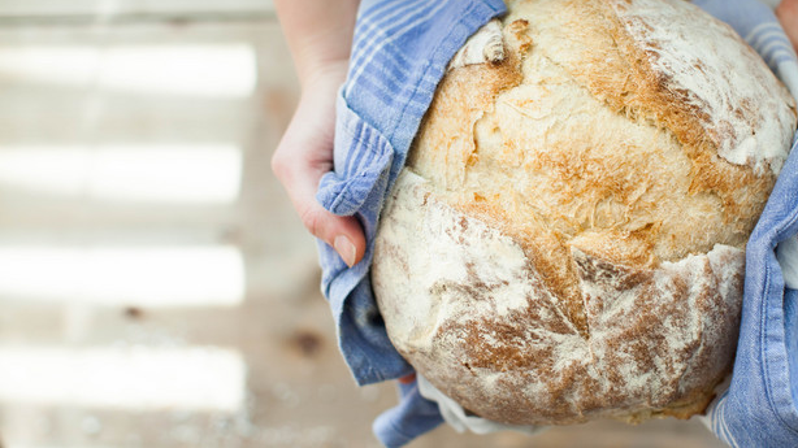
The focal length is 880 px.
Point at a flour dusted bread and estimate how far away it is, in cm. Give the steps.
Position in the image: (582, 208)
Endpoints: (485, 414), (680, 1)
Apparent size = sqrt((680 - 485)^2 + (414 - 1)^2) = 457 px
True size ≈ 23.0 cm
Distance from the camera = focal length * true size / apparent size = 880 * 23.0 / 457 = 44.3 cm
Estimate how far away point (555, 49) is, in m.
0.455
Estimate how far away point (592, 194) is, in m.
0.433
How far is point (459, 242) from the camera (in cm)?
44.1
